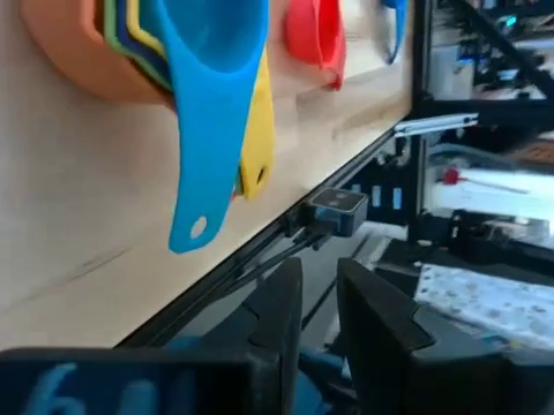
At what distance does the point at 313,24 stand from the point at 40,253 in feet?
0.740

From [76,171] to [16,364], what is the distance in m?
0.150

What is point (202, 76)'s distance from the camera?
0.132m

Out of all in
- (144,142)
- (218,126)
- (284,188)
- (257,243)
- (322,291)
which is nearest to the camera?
(218,126)

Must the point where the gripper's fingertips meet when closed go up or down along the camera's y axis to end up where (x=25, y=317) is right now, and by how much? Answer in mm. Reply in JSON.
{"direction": "down", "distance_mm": 26}

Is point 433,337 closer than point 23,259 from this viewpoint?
Yes

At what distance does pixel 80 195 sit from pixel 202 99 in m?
0.079

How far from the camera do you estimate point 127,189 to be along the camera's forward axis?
0.191m

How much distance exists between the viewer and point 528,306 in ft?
9.294

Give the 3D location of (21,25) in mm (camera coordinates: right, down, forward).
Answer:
(-96, -68, 143)

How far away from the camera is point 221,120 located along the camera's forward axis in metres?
0.144

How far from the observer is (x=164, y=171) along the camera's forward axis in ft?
0.690

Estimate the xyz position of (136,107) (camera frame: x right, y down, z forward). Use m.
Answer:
(-0.070, -0.050, 0.190)

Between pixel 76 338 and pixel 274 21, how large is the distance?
0.245 meters

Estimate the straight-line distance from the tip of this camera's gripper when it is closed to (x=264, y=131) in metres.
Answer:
0.097

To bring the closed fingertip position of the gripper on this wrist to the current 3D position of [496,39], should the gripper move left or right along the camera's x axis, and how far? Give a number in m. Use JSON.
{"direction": "right", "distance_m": 0.333}

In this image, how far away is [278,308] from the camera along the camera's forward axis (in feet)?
0.237

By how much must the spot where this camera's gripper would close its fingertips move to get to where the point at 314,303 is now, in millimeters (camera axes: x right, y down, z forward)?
(237, 622, 2368)

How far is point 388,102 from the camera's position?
553 millimetres

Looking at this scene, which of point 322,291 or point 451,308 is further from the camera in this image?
point 451,308

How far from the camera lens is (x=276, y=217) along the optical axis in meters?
0.318

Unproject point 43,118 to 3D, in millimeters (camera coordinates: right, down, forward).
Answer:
(-95, -36, 154)

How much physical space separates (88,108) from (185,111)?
0.068m

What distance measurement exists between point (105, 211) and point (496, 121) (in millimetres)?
646

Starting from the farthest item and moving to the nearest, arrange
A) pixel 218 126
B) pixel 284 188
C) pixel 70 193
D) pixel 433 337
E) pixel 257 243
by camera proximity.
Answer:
pixel 284 188, pixel 257 243, pixel 70 193, pixel 218 126, pixel 433 337

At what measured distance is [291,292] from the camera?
8.0 centimetres
